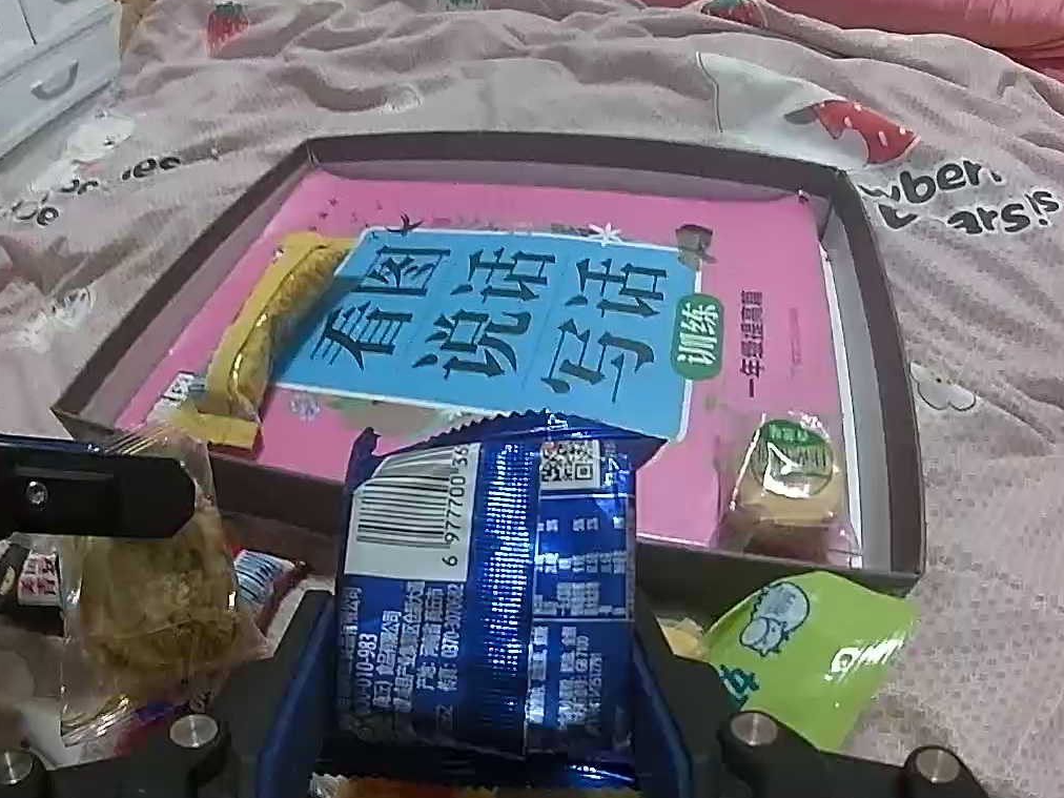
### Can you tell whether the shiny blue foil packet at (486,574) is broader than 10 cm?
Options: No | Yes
No

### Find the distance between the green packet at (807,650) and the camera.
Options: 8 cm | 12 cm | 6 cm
12 cm

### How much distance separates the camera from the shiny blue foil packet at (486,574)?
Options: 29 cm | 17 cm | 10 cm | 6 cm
10 cm

